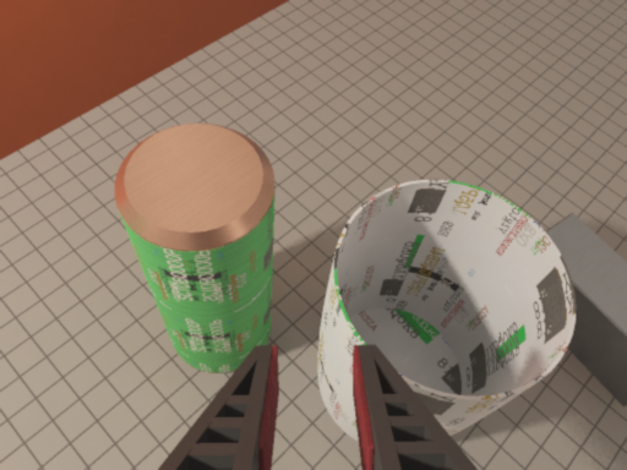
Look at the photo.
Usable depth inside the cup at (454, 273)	11.1 centimeters
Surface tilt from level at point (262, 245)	90 deg
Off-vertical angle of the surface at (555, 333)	0 deg
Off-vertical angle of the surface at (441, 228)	1 deg
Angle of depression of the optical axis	58 deg
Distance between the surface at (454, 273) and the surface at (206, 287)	12.5 centimeters
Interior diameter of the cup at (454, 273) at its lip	8.2 centimeters
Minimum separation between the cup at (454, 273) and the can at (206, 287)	2.4 centimeters
